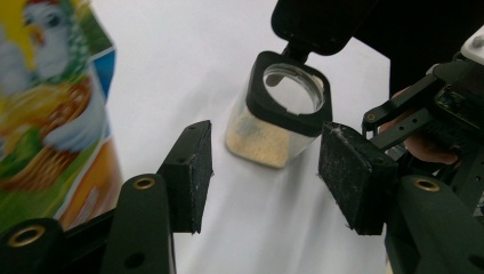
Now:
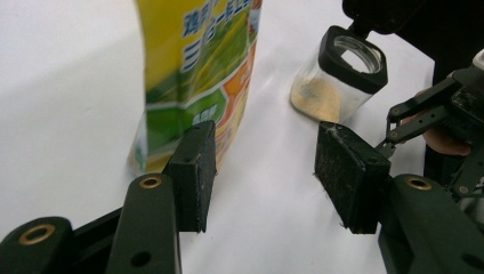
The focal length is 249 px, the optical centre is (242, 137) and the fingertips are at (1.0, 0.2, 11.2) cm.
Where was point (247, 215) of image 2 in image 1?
out of view
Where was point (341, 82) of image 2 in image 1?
[278, 127]
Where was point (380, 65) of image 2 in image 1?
[323, 98]
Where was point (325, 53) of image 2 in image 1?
[253, 96]
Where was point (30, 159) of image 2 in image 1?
out of view
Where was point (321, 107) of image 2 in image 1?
[261, 151]
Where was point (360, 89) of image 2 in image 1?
[300, 133]
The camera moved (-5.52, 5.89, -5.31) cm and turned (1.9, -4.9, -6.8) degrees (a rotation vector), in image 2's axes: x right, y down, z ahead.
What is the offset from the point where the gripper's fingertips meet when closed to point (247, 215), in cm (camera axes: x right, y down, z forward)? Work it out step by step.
Match in image 1: out of view, so can't triangulate
Depth: about 21.9 cm
Right of the camera = (x - centre x) * depth / focal length = (247 - 242) * 21.9 / 249 = 0.4 cm
Down from the camera = (y - centre y) * depth / focal length = (215 - 137) * 21.9 / 249 = 6.9 cm
Offset = (right, down, depth) - fingertips = (0.4, 6.9, 21.9) - (1.0, 0.2, 11.2) = (-0.6, 6.7, 10.7) cm
Between the fingers? no
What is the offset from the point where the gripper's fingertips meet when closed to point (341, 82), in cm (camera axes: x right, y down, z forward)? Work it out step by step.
Match in image 1: (278, 127)
Lens distortion: small
With the camera's turn undone = (278, 127) rotated by (-1.9, 4.9, 6.8) degrees = (300, 141)
Disparity in y = 141 - 82 = 59 px
Pixels from centre = 141 - 137 = 4 px
Depth = (focal length * move down - pixels from centre * move ahead) / disparity = (249 * 5.89 - 4 * (-5.31)) / 59 = (1466.61 - (-21.24)) / 59 = 1487.85 / 59 = 25.2 cm
Right of the camera = (x - centre x) * depth / focal length = (341 - 242) * 25.2 / 249 = 10.0 cm
Down from the camera = (y - centre y) * depth / focal length = (82 - 137) * 25.2 / 249 = -5.6 cm
Offset = (right, down, depth) - fingertips = (10.0, -5.6, 25.2) - (1.0, 0.2, 11.2) = (9.0, -5.8, 14.0) cm
Between the fingers? no
